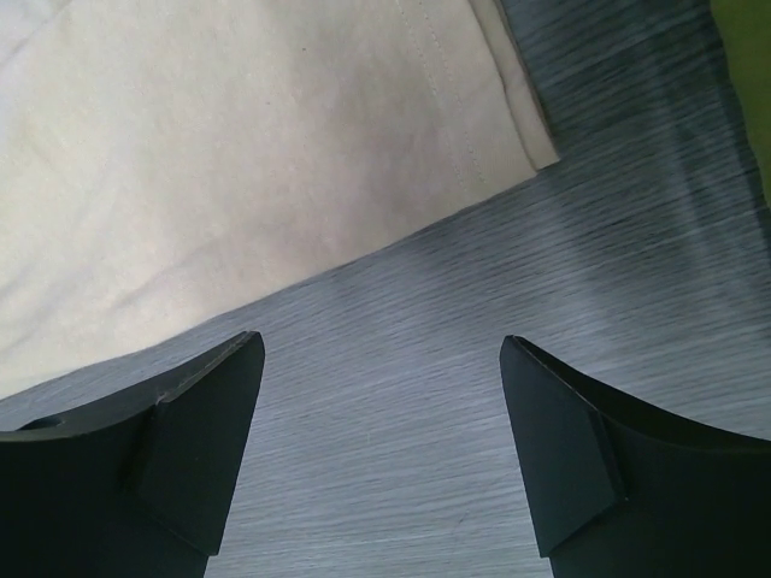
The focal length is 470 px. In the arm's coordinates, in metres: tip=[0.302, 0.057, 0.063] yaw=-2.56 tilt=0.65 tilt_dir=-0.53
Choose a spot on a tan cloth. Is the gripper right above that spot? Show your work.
Tan cloth: pixel (205, 155)
Where the gripper would land: (419, 298)
Offset right in the image: about -0.095 m
Offset up in the image: about 0.055 m
Image right, in the arm's axes = (cos(yaw), sin(yaw)) = (cos(-2.56), sin(-2.56)) = (-0.836, -0.549)
Image up, in the arm's axes = (-sin(yaw), cos(yaw)) = (0.549, -0.836)
Move = offset right * image right + offset up * image up = -0.095 * (-0.836, -0.549) + 0.055 * (0.549, -0.836) = (0.110, 0.006) m
New position = tip + move = (0.302, 0.057) + (0.110, 0.006) = (0.412, 0.063) m
Distance to move = sqrt(0.110^2 + 0.006^2) = 0.110 m
Lined up (within 0.02 m)? 0.110 >= 0.02, so no
